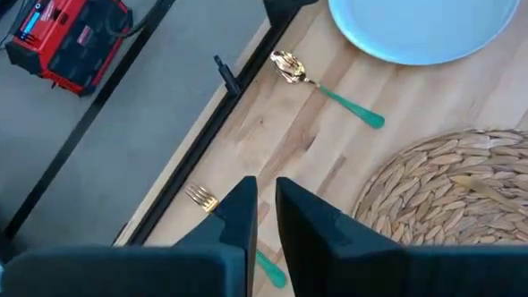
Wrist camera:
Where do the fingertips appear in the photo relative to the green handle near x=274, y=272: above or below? above
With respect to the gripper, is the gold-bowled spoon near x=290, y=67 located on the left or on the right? right
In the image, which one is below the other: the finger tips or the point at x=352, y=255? the point at x=352, y=255
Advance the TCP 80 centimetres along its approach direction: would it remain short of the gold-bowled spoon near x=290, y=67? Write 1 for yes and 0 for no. 0
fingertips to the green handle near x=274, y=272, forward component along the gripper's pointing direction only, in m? 0.234
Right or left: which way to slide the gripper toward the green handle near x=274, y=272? right
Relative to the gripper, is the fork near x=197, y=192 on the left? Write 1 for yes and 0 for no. 1
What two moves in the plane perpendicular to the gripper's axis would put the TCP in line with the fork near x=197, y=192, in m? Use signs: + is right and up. (-0.087, -0.183)
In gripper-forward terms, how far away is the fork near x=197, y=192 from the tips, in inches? 12.4
